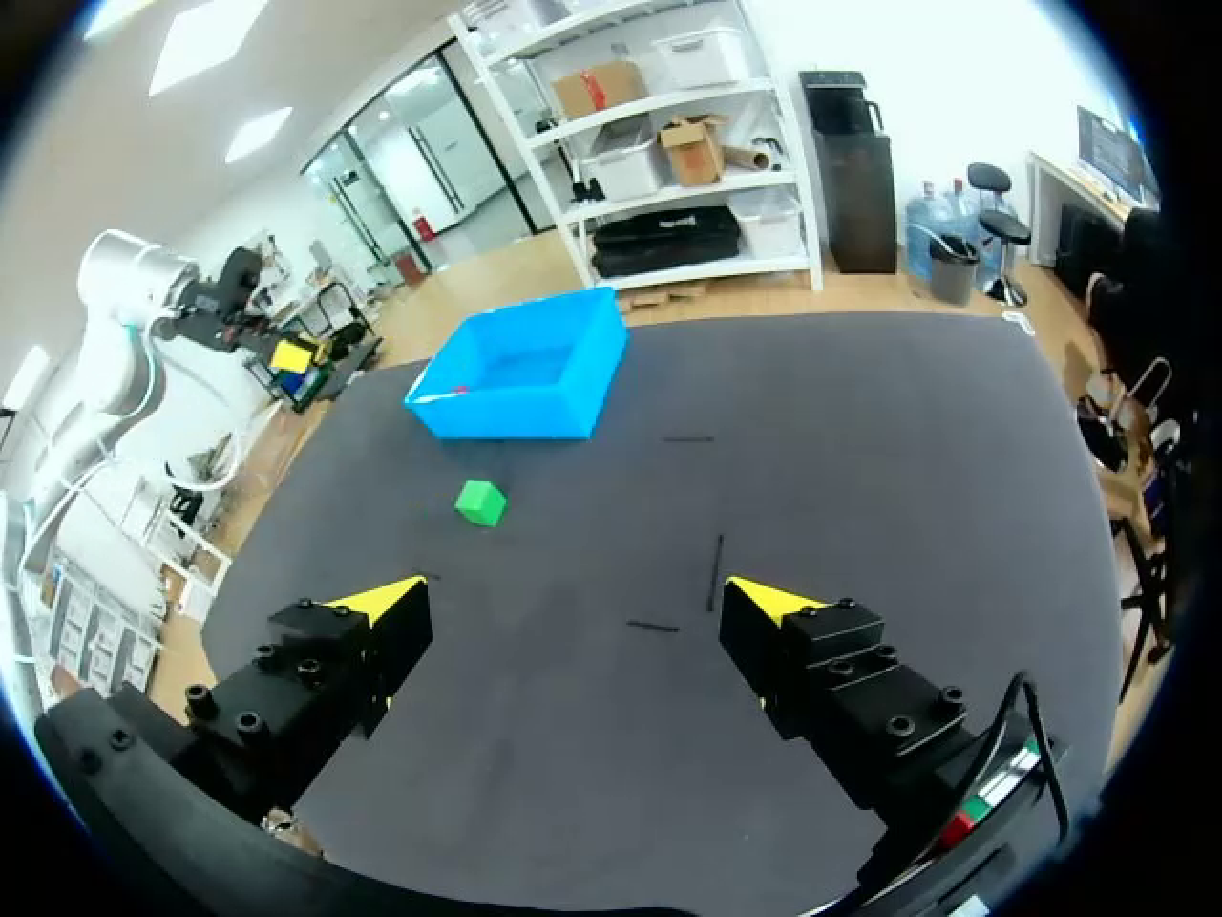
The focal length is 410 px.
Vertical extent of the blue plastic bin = 73 millimetres
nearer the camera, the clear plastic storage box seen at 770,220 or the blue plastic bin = the blue plastic bin
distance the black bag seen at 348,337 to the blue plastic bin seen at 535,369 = 3686 millimetres
